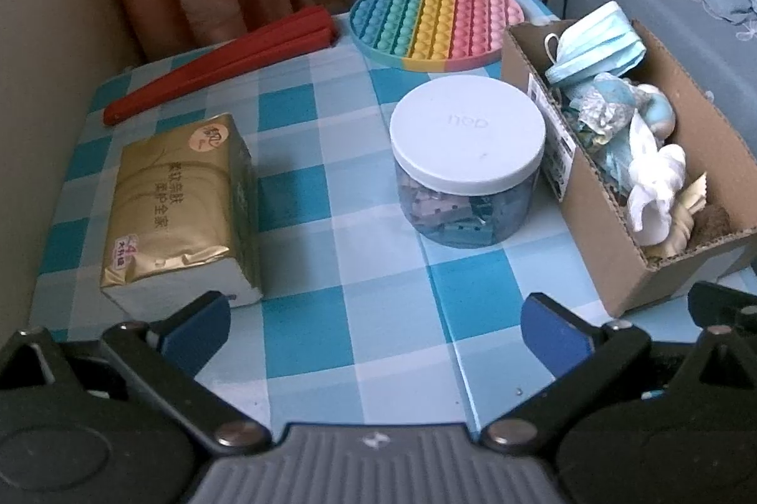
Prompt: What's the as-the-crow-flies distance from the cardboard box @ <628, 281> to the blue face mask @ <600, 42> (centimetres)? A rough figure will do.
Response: Looks like 19cm.

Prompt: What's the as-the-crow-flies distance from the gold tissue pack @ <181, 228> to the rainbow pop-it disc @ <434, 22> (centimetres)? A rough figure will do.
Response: Looks like 35cm.

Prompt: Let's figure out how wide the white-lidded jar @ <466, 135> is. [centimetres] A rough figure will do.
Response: Best guess: 9cm.

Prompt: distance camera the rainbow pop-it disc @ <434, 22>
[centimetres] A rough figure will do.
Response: 48cm.

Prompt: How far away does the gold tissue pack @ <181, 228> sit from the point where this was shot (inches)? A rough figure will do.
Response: About 11in.

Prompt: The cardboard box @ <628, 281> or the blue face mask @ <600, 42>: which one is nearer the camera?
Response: the cardboard box

